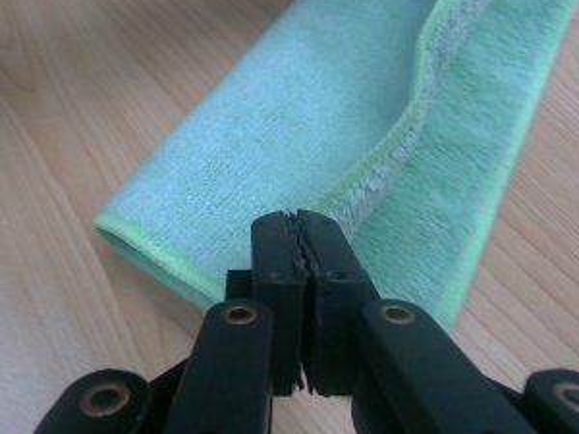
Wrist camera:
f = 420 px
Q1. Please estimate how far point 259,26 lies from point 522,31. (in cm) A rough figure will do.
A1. 14 cm

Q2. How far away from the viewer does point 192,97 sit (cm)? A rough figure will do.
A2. 21 cm

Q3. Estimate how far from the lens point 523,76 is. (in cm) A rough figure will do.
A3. 21 cm

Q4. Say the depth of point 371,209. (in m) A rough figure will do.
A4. 0.18 m

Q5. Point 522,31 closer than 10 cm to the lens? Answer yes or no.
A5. no

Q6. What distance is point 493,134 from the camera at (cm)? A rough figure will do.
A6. 20 cm

